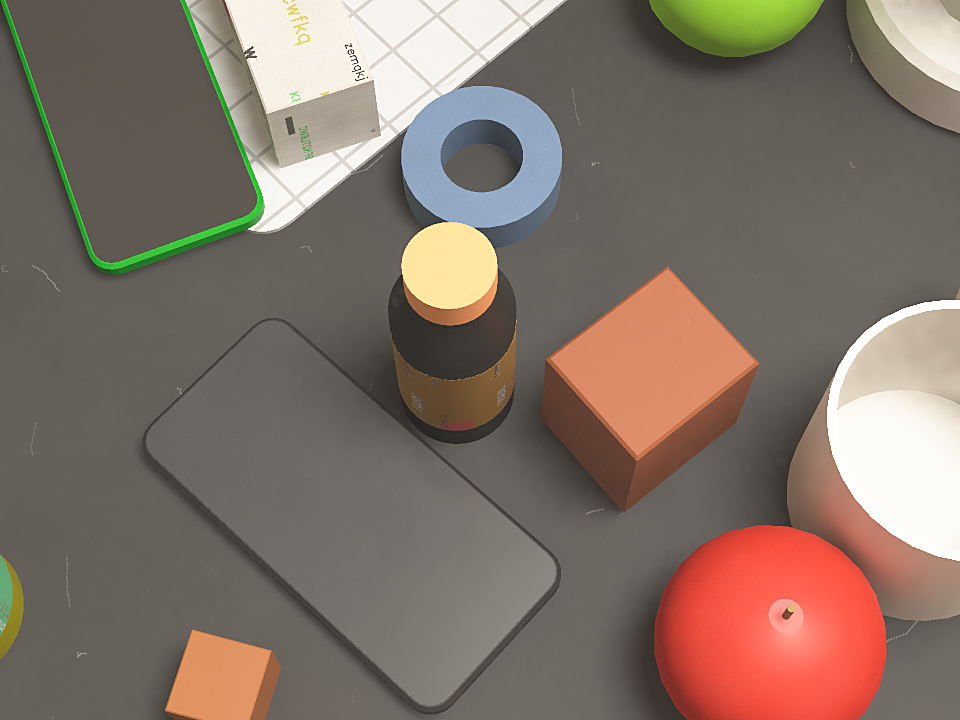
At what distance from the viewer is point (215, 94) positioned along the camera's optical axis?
653 millimetres

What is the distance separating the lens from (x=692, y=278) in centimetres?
63.2

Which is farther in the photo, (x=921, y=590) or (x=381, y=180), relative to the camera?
(x=381, y=180)

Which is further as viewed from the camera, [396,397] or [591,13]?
[591,13]

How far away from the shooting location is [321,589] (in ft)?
1.90

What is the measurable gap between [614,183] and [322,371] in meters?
0.14

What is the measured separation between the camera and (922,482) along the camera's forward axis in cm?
59.6

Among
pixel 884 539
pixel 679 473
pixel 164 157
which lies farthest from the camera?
pixel 164 157

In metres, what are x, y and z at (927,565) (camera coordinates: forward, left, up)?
(0.520, -0.142, -0.065)

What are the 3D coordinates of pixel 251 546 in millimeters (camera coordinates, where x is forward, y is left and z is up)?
(585, 81, -66)

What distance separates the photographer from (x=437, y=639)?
1.877 feet

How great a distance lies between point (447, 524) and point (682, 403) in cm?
9.9

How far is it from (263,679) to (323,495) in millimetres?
74

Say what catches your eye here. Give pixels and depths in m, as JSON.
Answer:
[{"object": "phone", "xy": [353, 514], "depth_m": 0.589}]

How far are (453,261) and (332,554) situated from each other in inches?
5.10

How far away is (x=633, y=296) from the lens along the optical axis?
0.56 metres

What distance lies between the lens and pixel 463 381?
54.9 cm

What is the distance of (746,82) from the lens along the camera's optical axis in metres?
0.66
